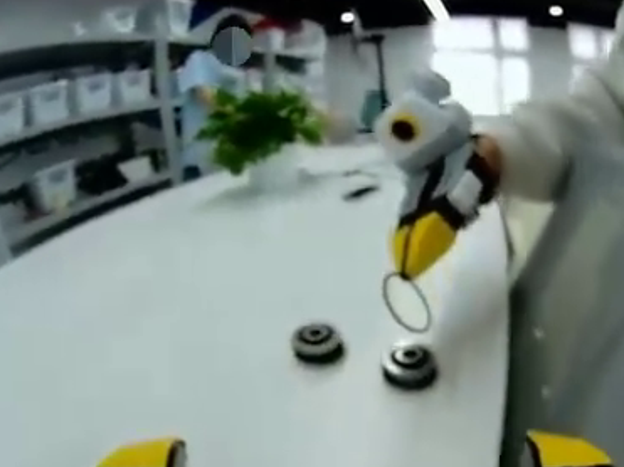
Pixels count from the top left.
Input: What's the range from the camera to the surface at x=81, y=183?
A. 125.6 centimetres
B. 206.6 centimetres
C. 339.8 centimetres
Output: B.
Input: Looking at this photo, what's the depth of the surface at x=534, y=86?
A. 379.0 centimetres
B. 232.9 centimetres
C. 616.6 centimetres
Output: A.
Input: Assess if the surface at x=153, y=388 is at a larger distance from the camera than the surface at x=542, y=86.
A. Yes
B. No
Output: B.
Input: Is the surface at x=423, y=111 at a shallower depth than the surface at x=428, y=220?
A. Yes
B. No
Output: B.
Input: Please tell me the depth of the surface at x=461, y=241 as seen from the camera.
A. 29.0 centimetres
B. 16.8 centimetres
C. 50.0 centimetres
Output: C.
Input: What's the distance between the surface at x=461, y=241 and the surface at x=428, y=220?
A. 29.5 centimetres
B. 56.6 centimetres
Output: A.
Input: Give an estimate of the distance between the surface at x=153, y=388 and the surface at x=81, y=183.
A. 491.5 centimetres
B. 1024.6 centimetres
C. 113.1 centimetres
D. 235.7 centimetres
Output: D.
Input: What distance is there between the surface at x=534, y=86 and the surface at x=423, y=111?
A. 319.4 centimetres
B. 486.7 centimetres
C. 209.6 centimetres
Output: B.
